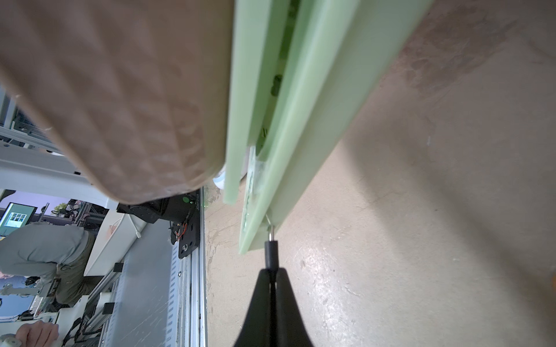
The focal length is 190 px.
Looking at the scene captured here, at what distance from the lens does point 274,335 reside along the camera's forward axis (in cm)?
6.7

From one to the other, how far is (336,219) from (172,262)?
42.1 cm

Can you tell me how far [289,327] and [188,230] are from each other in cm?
43.4

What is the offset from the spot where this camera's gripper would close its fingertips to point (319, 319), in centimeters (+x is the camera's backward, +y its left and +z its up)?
(-10.2, -4.5, -8.8)

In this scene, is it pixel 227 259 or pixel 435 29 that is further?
pixel 227 259

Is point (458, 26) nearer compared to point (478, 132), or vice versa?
point (478, 132)

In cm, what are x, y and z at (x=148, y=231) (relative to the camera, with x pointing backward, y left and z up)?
(-64.4, 41.6, -18.3)

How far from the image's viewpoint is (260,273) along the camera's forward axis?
0.297 ft

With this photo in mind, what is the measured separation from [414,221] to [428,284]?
4.5 centimetres

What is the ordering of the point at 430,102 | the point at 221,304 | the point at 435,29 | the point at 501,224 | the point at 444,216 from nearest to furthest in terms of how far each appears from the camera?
the point at 501,224, the point at 444,216, the point at 430,102, the point at 435,29, the point at 221,304

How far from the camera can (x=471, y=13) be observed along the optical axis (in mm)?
192

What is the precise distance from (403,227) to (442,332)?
7.1cm

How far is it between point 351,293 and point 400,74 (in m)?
0.23

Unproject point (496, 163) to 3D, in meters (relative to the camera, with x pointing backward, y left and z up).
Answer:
(-0.148, -0.168, 0.006)

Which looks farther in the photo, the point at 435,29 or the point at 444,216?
the point at 435,29

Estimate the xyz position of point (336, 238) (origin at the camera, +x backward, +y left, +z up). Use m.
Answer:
(-0.214, -0.067, -0.068)

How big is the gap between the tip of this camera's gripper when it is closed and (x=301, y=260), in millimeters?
149

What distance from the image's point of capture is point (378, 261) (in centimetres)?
18.0

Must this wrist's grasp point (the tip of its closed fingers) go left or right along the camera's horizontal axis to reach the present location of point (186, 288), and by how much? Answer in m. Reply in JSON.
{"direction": "left", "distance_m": 0.176}

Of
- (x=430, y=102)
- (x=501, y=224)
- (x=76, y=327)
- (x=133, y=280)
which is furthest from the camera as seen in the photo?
(x=76, y=327)

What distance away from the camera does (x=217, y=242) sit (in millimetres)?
365

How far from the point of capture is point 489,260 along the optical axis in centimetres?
13.5

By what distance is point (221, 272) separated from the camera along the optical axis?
330 millimetres

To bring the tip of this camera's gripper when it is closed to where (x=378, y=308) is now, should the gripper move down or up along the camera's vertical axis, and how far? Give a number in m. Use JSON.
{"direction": "down", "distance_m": 0.059}

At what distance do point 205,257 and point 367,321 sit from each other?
0.30 meters

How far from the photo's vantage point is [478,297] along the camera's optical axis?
0.13 metres

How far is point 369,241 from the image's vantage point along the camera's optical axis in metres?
0.19
